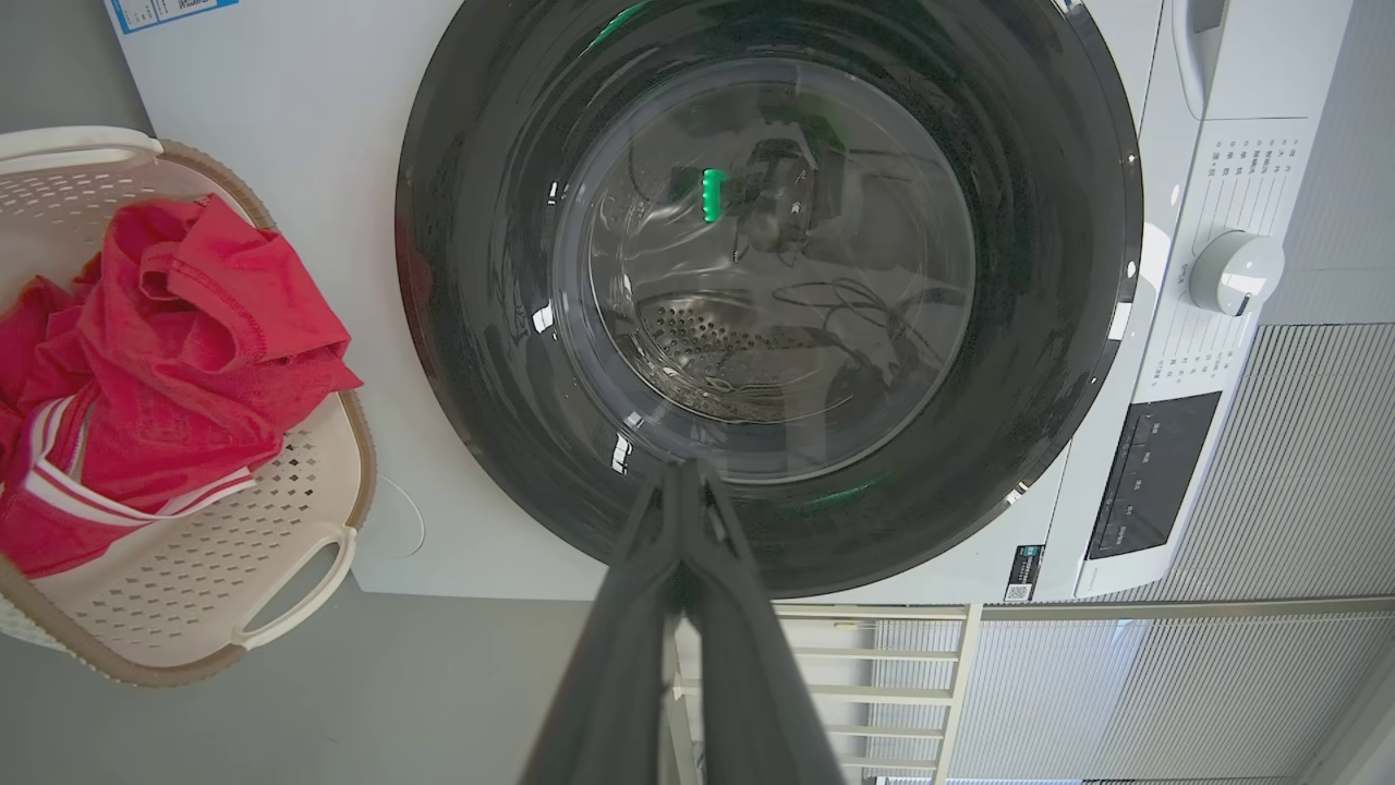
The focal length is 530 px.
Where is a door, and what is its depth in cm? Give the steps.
Pixel: (492, 132)
Opposite edges: (403, 299), (1121, 299)
Size in pixels = 1121 - 403 = 718 px
Actual size ≈ 42.7 cm
Depth = focal length · actual size / size in pixels = 530 · 42.7 / 718 = 31.5 cm
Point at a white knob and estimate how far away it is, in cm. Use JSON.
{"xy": [1236, 270], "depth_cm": 31.4}
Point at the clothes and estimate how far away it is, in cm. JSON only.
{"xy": [174, 359], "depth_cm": 25.7}
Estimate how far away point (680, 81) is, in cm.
31.3
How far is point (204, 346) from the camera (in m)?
0.260
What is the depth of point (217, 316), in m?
0.252
